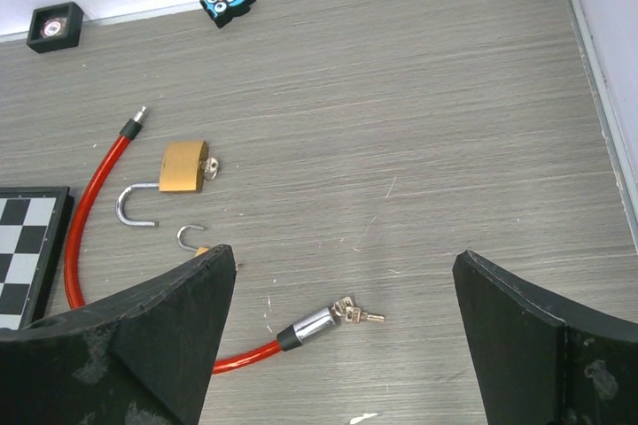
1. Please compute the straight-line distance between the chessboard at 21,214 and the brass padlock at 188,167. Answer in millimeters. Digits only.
223
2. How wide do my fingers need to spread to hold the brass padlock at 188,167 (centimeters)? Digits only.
6.9
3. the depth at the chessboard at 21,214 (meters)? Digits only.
0.476
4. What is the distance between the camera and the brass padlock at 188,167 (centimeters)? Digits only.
46.5
